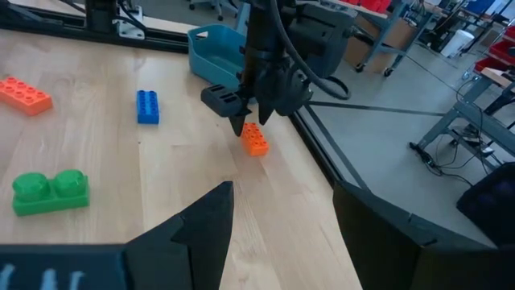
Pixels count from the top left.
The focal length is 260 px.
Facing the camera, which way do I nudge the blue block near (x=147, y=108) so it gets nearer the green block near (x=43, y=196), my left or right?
right
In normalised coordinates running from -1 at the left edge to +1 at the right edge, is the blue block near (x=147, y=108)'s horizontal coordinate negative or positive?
negative
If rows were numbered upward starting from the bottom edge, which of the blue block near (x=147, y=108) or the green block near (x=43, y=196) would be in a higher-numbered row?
the blue block
